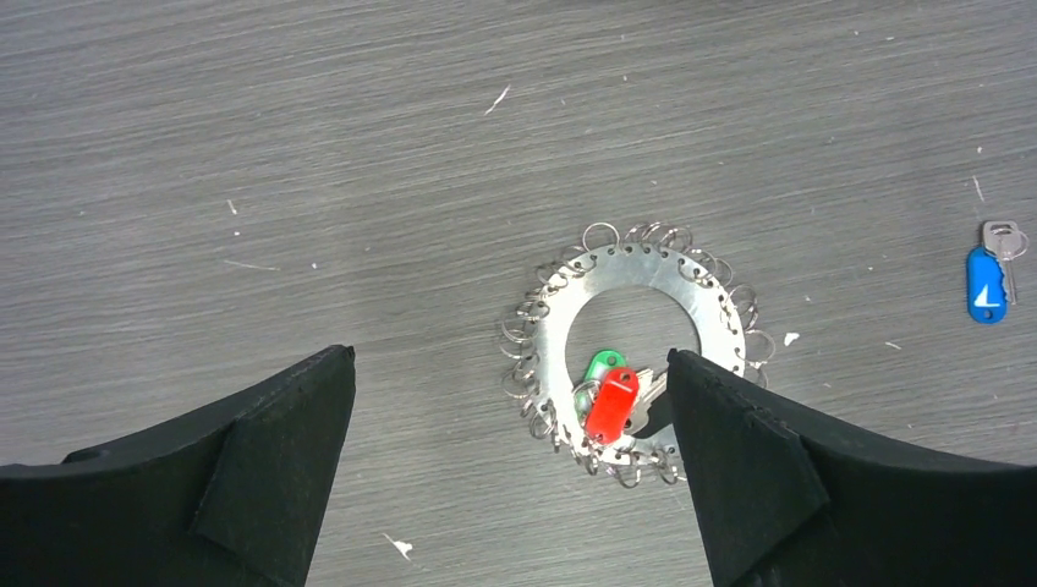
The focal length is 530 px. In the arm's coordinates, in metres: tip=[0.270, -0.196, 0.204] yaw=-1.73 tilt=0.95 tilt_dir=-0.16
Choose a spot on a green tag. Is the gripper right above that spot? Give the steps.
Green tag: pixel (601, 365)
Spot straight below the gripper: (511, 349)
Gap right in the picture ≈ 0.056 m
Gap up in the picture ≈ -0.010 m
Picture right, in the arm's axes = (cos(yaw), sin(yaw)) = (cos(-1.73), sin(-1.73)) = (-0.159, -0.987)
Picture up, in the arm's axes = (-sin(yaw), cos(yaw)) = (0.987, -0.159)
Move = gap right * picture right + gap up * picture up = 0.056 * (-0.159, -0.987) + (-0.010) * (0.987, -0.159) = (-0.019, -0.054) m
Target = tip + move = (0.270, -0.196) + (-0.019, -0.054) = (0.251, -0.250) m
Distance to move = sqrt((-0.019)^2 + (-0.054)^2) = 0.057 m
Lined up (within 0.02 m)? 0.057 >= 0.02, so no
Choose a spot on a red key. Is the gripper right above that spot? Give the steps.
Red key: pixel (610, 404)
Spot straight below the gripper: (511, 349)
Gap right in the picture ≈ 0.062 m
Gap up in the picture ≈ -0.035 m
Picture right, in the arm's axes = (cos(yaw), sin(yaw)) = (cos(-1.73), sin(-1.73)) = (-0.159, -0.987)
Picture up, in the arm's axes = (-sin(yaw), cos(yaw)) = (0.987, -0.159)
Move = gap right * picture right + gap up * picture up = 0.062 * (-0.159, -0.987) + (-0.035) * (0.987, -0.159) = (-0.044, -0.056) m
Target = tip + move = (0.270, -0.196) + (-0.044, -0.056) = (0.226, -0.252) m
Distance to move = sqrt((-0.044)^2 + (-0.056)^2) = 0.071 m
Lined up (within 0.02 m)? 0.071 >= 0.02, so no
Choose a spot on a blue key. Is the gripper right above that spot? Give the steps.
Blue key: pixel (985, 284)
Spot straight below the gripper: (511, 349)
Gap right in the picture ≈ 0.299 m
Gap up in the picture ≈ 0.041 m
Picture right, in the arm's axes = (cos(yaw), sin(yaw)) = (cos(-1.73), sin(-1.73)) = (-0.159, -0.987)
Picture up, in the arm's axes = (-sin(yaw), cos(yaw)) = (0.987, -0.159)
Move = gap right * picture right + gap up * picture up = 0.299 * (-0.159, -0.987) + 0.041 * (0.987, -0.159) = (-0.007, -0.302) m
Target = tip + move = (0.270, -0.196) + (-0.007, -0.302) = (0.263, -0.498) m
Distance to move = sqrt((-0.007)^2 + (-0.302)^2) = 0.302 m
Lined up (within 0.02 m)? 0.302 >= 0.02, so no
